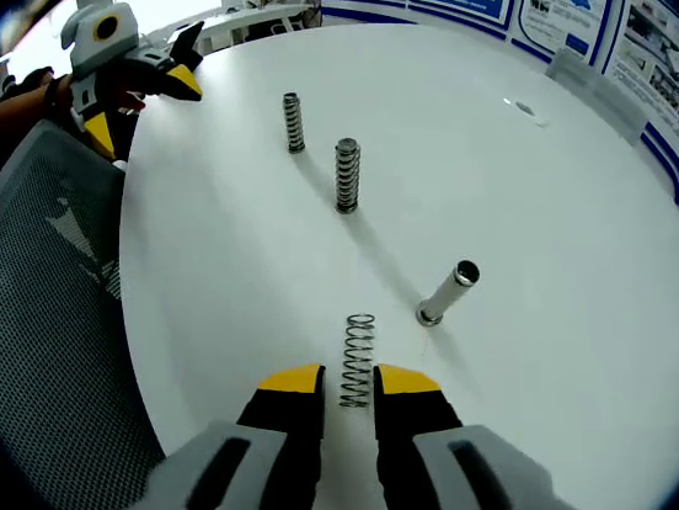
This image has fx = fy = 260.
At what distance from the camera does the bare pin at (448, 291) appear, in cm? Approximately 11 centimetres
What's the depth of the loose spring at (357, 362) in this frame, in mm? Approximately 131 millimetres
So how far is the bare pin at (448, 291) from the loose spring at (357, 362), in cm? Approximately 6 centimetres
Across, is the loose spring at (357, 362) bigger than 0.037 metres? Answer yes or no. No
